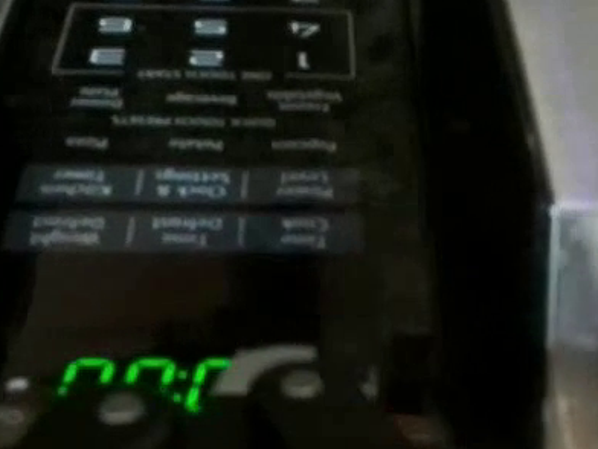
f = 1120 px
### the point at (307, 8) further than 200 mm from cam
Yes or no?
Yes.

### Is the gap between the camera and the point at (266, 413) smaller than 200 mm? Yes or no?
Yes.

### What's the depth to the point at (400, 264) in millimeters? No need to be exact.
182 mm.

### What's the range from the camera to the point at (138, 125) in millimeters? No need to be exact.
208 mm.

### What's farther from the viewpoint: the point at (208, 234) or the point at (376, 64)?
The point at (376, 64).

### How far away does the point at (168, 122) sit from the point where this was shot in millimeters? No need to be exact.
209 mm.

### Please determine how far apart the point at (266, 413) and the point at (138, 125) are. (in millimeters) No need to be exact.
99 mm.

